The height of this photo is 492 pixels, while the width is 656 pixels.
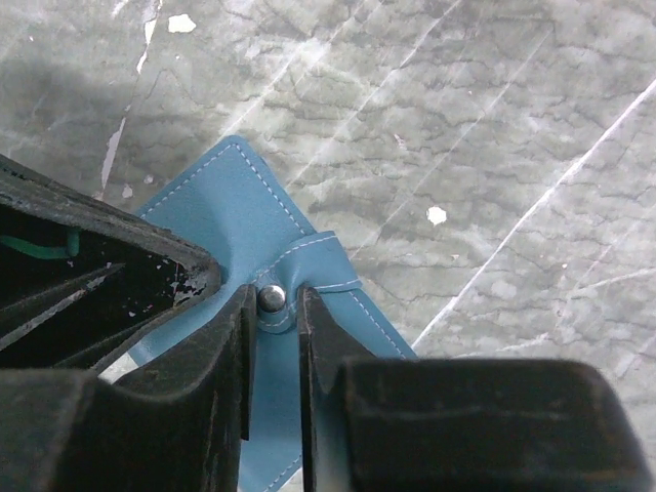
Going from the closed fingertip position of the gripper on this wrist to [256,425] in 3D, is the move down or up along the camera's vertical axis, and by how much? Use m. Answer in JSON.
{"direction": "down", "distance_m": 0.046}

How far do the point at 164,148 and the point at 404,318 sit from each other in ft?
0.35

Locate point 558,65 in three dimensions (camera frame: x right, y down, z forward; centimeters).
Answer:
(8.4, -6.6, 16.7)

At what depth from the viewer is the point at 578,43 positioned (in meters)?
0.17

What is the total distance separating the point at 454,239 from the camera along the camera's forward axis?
170 millimetres

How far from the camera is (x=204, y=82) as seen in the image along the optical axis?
0.15m

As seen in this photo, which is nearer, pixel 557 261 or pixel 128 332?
pixel 128 332

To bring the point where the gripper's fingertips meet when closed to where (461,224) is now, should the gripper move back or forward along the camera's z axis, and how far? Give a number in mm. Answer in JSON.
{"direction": "forward", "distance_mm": 21}

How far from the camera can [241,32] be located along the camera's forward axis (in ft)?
0.49

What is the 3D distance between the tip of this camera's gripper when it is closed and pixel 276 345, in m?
0.02

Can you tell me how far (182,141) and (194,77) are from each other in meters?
0.02

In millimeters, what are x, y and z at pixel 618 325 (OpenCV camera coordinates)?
(115, 32, 184)

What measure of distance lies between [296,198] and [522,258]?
0.293 feet

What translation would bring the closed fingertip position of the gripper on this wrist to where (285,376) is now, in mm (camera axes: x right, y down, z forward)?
(1, 28, 8)

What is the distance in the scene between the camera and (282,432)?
0.16m

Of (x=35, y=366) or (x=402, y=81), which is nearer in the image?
(x=35, y=366)

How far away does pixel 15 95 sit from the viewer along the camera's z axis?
14.2 centimetres

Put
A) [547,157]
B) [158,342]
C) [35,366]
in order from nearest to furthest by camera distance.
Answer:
[35,366] < [158,342] < [547,157]

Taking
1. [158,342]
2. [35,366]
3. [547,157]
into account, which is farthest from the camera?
[547,157]

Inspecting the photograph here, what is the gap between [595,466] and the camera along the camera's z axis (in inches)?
1.20

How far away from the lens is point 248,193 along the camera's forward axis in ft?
0.49

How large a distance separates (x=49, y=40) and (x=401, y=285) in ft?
0.49

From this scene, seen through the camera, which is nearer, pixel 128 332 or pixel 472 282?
pixel 128 332

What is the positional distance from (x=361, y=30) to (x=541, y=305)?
124mm

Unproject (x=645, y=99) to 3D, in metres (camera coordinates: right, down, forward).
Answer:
(0.118, -0.055, 0.173)

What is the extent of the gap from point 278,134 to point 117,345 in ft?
0.28

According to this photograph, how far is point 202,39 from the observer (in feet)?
0.49
